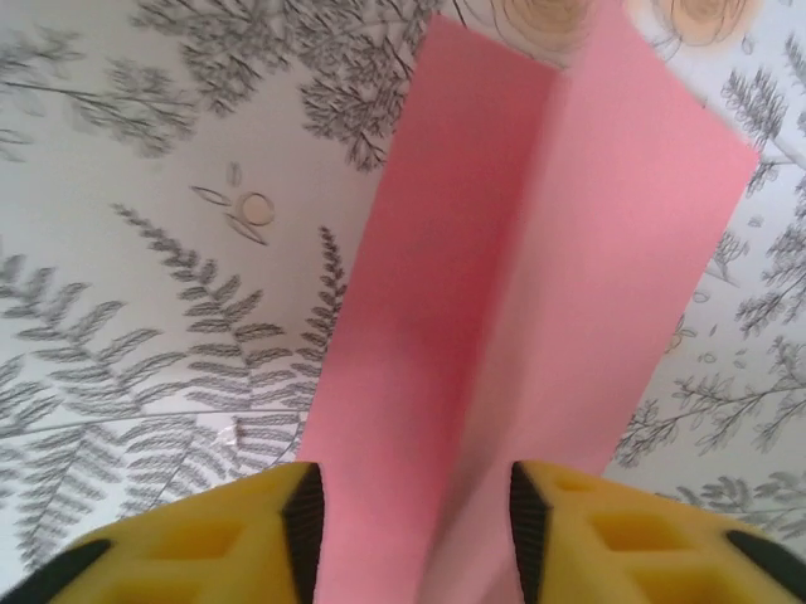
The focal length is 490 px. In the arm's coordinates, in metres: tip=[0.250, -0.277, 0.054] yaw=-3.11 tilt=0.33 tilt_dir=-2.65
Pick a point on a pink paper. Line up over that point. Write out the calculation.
Pink paper: at (393, 395)
Going straight down, the gripper lands at: (372, 392)
Offset right in the image ~ 0.005 m
Offset up in the image ~ -0.002 m
Image right, in the arm's axes = (cos(yaw), sin(yaw)) = (cos(-3.11), sin(-3.11)) = (-1.000, -0.032)
Image up, in the arm's axes = (-sin(yaw), cos(yaw)) = (0.032, -1.000)
Move = offset right * image right + offset up * image up = 0.005 * (-1.000, -0.032) + (-0.002) * (0.032, -1.000) = (-0.005, 0.002) m
Target = tip + move = (0.250, -0.277) + (-0.005, 0.002) = (0.245, -0.275) m
Length of the move = sqrt((-0.005)**2 + 0.002**2) = 0.005 m
Lined up to begin with (within 0.02 m)? 0.005 < 0.02, so yes
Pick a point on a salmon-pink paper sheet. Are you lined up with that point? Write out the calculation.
Salmon-pink paper sheet: at (530, 302)
Going straight down, the gripper lands at: (372, 392)
Offset right in the image ~ 0.042 m
Offset up in the image ~ 0.022 m
Image right, in the arm's axes = (cos(yaw), sin(yaw)) = (cos(-3.11), sin(-3.11)) = (-1.000, -0.032)
Image up, in the arm's axes = (-sin(yaw), cos(yaw)) = (0.032, -1.000)
Move = offset right * image right + offset up * image up = 0.042 * (-1.000, -0.032) + 0.022 * (0.032, -1.000) = (-0.041, -0.023) m
Target = tip + move = (0.250, -0.277) + (-0.041, -0.023) = (0.209, -0.300) m
Length of the move = sqrt((-0.041)**2 + (-0.023)**2) = 0.047 m
Lined up (within 0.02 m)? 0.047 >= 0.02, so no
